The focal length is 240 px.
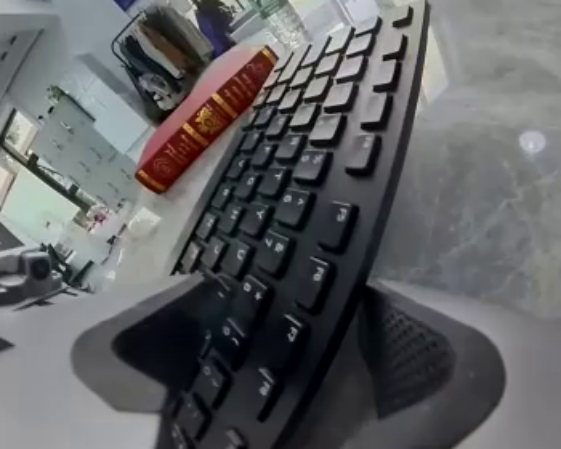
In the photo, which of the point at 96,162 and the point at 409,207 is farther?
the point at 96,162

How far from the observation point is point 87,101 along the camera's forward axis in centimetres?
217.0

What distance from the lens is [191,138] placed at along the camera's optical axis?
315 mm

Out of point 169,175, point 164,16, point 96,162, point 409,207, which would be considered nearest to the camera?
point 409,207

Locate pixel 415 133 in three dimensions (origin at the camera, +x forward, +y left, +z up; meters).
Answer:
(0.122, -0.079, 0.049)

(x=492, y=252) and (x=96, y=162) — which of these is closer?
(x=492, y=252)

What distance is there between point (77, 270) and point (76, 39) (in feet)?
12.073

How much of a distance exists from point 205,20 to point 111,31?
4.071 feet

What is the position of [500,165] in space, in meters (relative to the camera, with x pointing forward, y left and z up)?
(0.086, -0.100, 0.021)

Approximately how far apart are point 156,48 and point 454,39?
2.835 metres

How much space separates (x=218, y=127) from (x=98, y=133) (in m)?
3.113

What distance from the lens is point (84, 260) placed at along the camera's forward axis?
3.585m

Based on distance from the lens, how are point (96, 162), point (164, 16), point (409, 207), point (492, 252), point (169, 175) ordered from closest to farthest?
1. point (492, 252)
2. point (409, 207)
3. point (169, 175)
4. point (164, 16)
5. point (96, 162)

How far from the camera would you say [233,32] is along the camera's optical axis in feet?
6.795

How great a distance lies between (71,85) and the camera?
2015 mm

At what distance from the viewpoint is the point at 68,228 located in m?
3.715

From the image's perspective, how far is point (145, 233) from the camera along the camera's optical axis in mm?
312

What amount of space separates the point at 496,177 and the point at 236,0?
356.6cm

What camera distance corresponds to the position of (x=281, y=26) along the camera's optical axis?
13.54 inches

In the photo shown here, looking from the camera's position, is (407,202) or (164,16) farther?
(164,16)

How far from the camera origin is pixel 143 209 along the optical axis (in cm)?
37.4

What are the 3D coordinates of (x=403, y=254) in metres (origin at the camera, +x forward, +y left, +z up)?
(0.101, -0.053, -0.014)

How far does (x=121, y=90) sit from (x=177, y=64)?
0.840m
